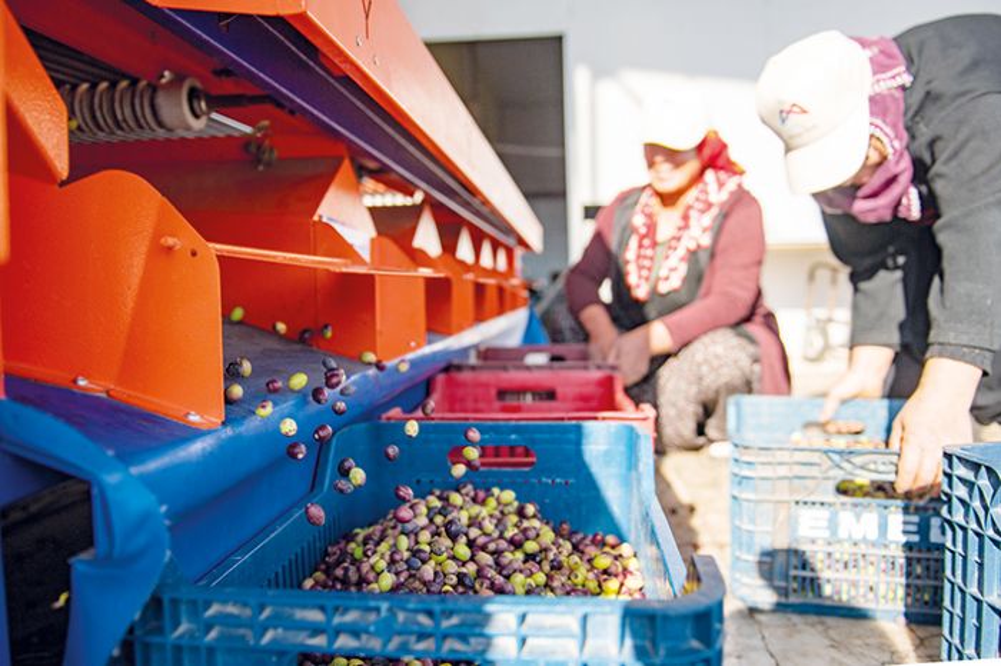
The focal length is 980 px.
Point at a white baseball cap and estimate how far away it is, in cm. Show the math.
Pixel: (818, 109)
Edges: (817, 33), (821, 190)
Span in the image = √((821 - 817)² + (190 - 33)²) = 157 px
Actual span ≈ 26.5 cm
Distance = focal length · actual span / span in the image = 980 · 26.5 / 157 = 165.4 cm
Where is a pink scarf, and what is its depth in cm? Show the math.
Pixel: (893, 136)
Edges: (877, 222), (891, 40)
Span in the image = √((891 - 877)² + (222 - 40)²) = 183 px
Actual span ≈ 31.5 cm
Distance = focal length · actual span / span in the image = 980 · 31.5 / 183 = 168.7 cm
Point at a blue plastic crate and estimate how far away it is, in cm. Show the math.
Pixel: (825, 522)
Edges: (728, 408), (923, 622)
Span in the image = √((923 - 728)² + (622 - 408)²) = 290 px
Actual span ≈ 49.1 cm
Distance = focal length · actual span / span in the image = 980 · 49.1 / 290 = 165.9 cm
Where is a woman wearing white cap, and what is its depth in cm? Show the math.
Pixel: (681, 283)
Edges: (669, 100), (692, 446)
Span in the image = √((692 - 669)² + (446 - 100)²) = 347 px
Actual span ≈ 88.2 cm
Distance = focal length · actual span / span in the image = 980 · 88.2 / 347 = 249.1 cm
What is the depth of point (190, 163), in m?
1.717
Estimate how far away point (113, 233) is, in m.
1.067
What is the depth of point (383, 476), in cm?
157.0
